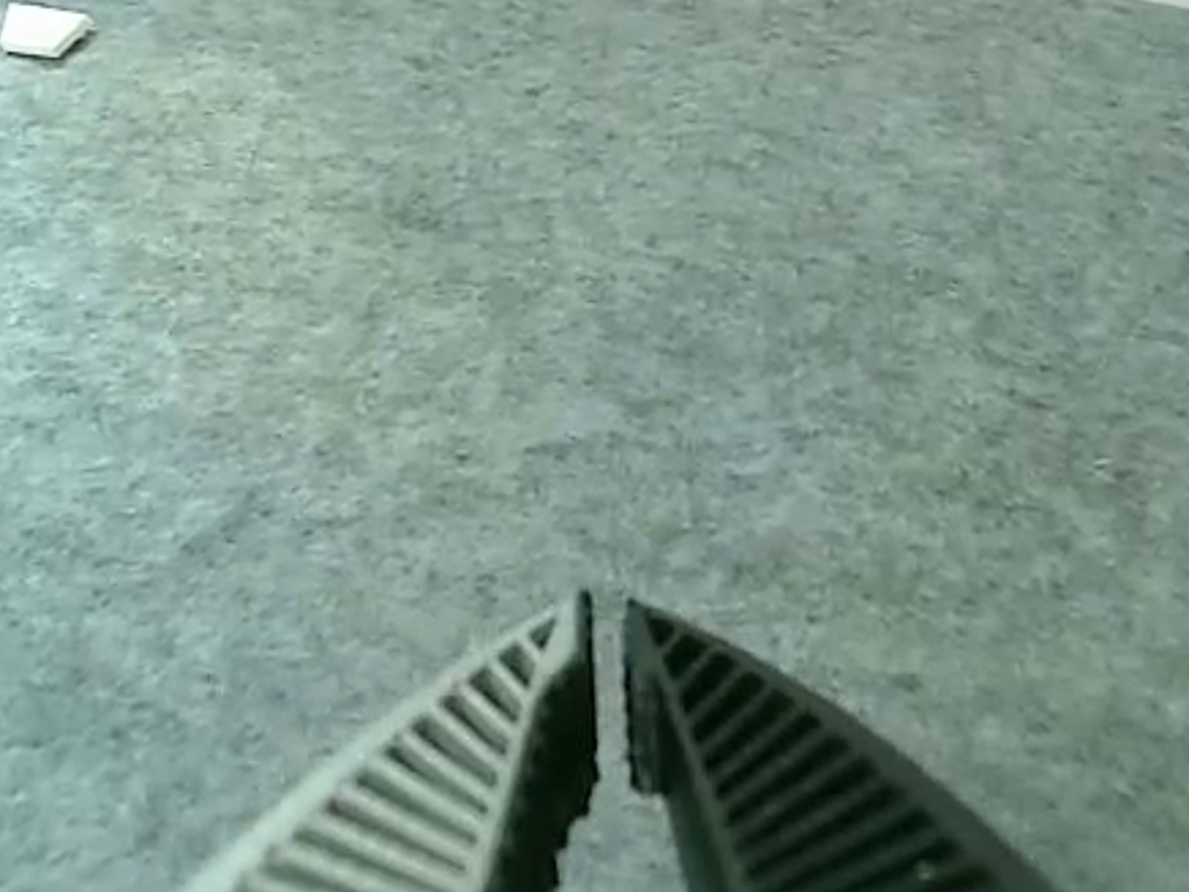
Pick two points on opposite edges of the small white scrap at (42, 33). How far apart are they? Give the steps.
Actual span: about 2.1 cm
Endpoints: (0, 26), (83, 40)
Span in pixels = sqrt((83 - 0)^2 + (40 - 26)^2) = 84 px
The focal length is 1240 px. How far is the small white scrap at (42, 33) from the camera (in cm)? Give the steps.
Distance from the camera = focal length * actual span / span in pixels = 1240 * 2.1 / 84 = 31.0 cm
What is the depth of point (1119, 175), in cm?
31.4
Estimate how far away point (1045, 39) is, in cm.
35.3
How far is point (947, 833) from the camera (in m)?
0.088
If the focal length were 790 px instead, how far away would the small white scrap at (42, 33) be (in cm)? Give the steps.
Distance from the camera = focal length * actual span / span in pixels = 790 * 2.1 / 84 = 19.8 cm
